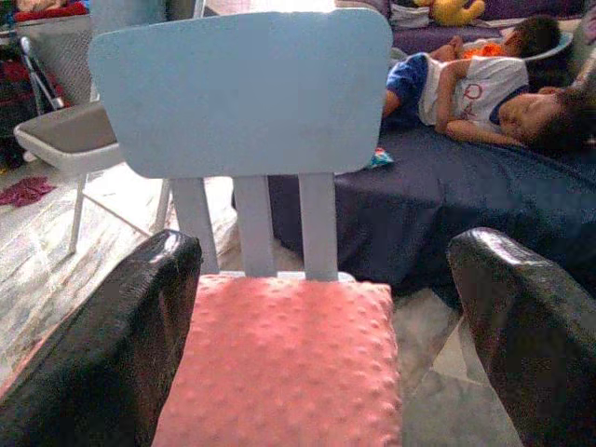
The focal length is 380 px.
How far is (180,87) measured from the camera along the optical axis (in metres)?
0.444

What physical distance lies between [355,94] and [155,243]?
37.4cm

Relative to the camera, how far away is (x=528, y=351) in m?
0.070

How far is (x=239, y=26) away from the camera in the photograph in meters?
0.409

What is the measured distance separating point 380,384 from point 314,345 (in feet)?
0.231

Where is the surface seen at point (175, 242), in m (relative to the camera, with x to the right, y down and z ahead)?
(-0.029, 0.005, 0.090)

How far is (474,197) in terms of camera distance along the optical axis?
775 millimetres

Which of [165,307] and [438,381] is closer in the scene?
[165,307]

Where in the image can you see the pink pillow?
(285, 363)

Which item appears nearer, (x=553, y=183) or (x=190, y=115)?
(x=190, y=115)

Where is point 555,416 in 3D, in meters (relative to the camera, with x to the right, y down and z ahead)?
(0.044, 0.033, 0.065)

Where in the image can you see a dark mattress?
[467, 199]

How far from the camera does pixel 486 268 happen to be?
83 millimetres

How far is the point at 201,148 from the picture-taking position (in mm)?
472

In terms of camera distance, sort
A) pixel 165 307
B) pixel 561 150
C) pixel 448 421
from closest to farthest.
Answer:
pixel 165 307
pixel 448 421
pixel 561 150

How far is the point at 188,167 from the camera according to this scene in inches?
19.14

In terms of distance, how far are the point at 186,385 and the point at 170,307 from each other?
30.1cm

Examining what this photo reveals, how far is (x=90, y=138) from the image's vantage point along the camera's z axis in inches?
31.09

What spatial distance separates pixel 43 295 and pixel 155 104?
0.814 metres
